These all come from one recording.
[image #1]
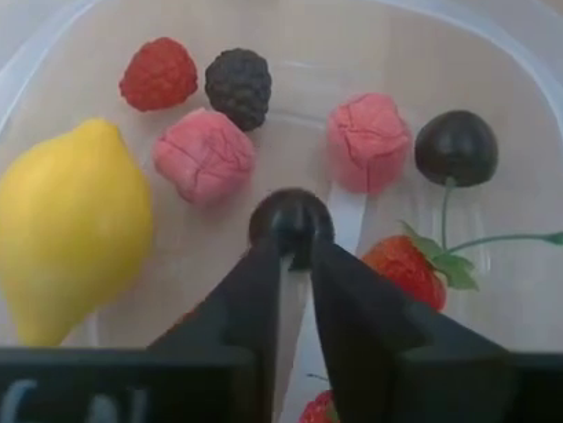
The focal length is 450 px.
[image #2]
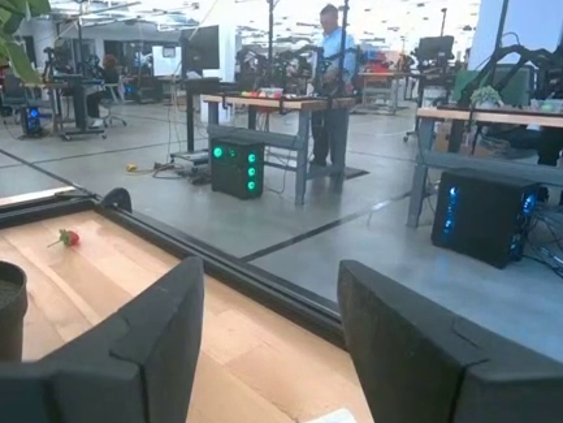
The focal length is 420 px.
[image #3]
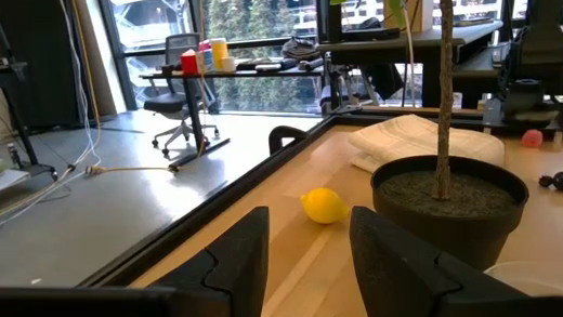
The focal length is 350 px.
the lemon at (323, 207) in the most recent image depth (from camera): 16.5 inches
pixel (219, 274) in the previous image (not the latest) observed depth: 21.3 inches
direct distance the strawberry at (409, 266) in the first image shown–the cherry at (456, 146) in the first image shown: 1.7 inches
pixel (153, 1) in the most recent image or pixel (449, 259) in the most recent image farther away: Pixel (153, 1) in the most recent image
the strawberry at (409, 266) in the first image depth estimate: 5.1 inches
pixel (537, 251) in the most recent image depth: 13.7 inches
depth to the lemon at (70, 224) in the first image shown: 4.3 inches
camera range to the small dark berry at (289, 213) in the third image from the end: 5.1 inches
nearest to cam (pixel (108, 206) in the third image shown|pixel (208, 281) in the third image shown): Pixel (208, 281) in the third image shown
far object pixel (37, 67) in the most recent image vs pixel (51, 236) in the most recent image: Pixel (37, 67) in the most recent image
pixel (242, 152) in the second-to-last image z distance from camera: 126.3 inches
